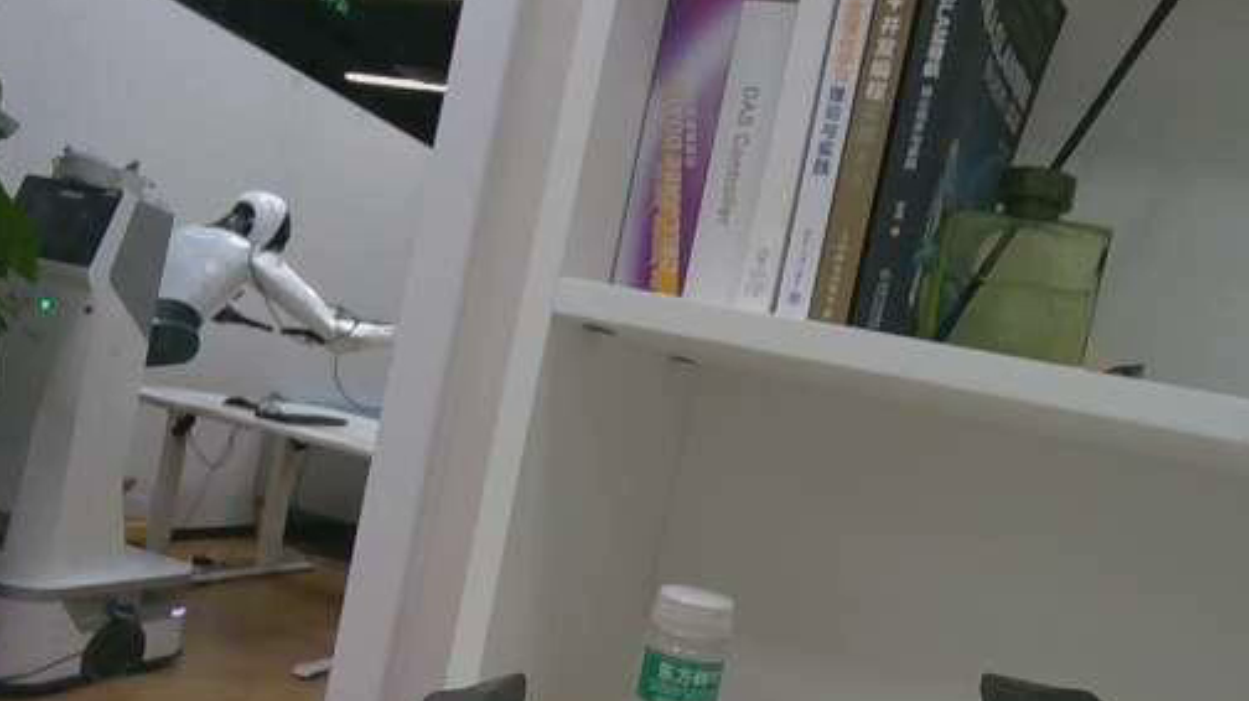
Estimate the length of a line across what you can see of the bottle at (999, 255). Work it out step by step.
Real size: about 8.3 cm
Endpoints: (943, 243), (1098, 277)
Size in the image = sqrt((1098 - 943)^2 + (277 - 243)^2) = 159 px
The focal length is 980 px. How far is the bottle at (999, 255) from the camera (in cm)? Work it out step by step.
Depth = focal length * real size / size in the image = 980 * 8.3 / 159 = 51.2 cm
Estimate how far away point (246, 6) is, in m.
6.88
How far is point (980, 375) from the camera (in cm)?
42.3
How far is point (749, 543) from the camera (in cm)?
69.9
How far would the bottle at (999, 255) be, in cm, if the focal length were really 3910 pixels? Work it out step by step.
Depth = focal length * real size / size in the image = 3910 * 8.3 / 159 = 204.1 cm
